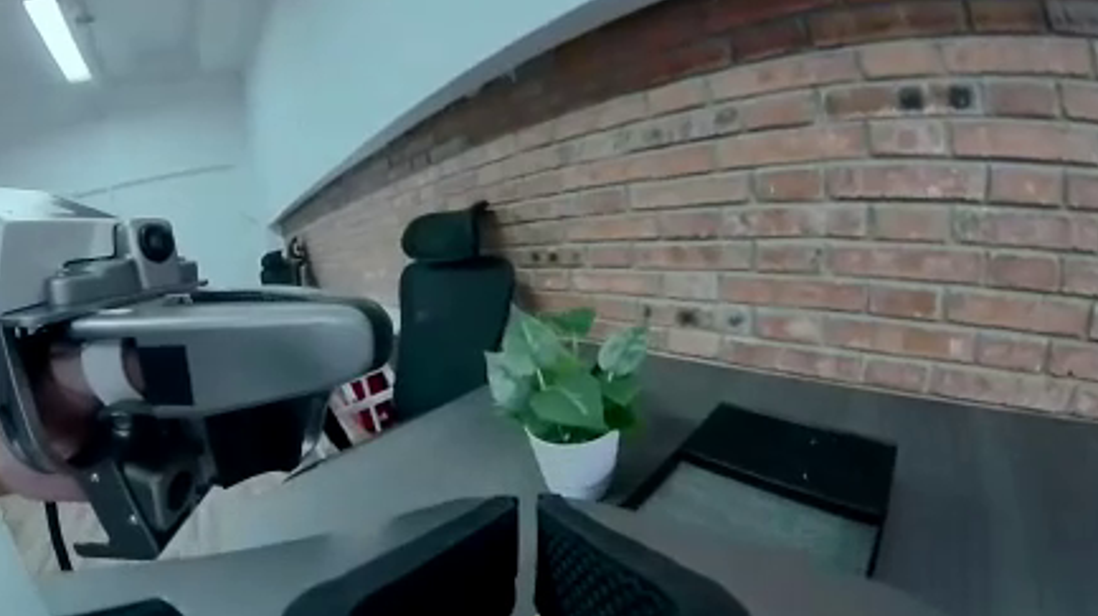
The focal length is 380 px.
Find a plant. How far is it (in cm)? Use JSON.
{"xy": [566, 399], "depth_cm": 31.2}
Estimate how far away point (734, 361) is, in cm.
65.8
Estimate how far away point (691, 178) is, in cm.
62.8
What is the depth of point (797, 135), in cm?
48.1
